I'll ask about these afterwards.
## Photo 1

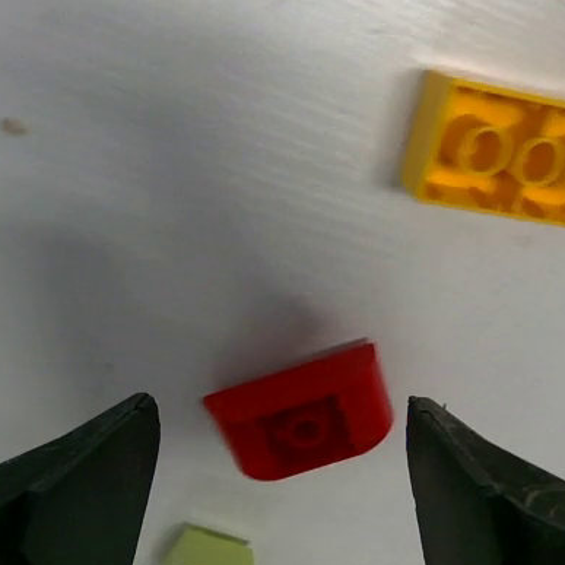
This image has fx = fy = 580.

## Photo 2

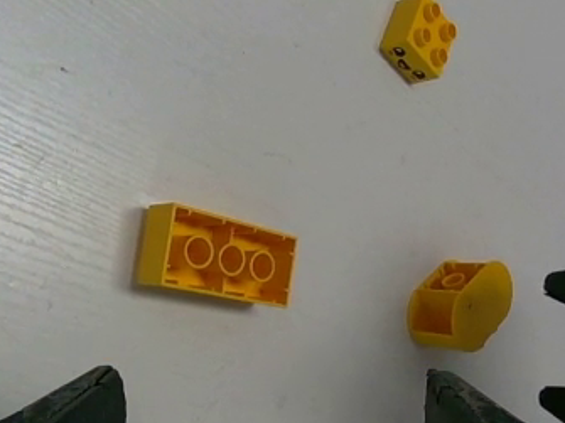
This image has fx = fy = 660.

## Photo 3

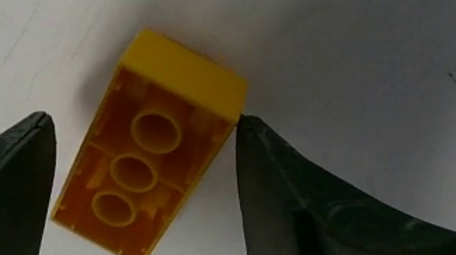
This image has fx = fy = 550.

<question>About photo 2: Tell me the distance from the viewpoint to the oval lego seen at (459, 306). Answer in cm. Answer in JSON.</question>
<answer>{"result_cm": 35.9}</answer>
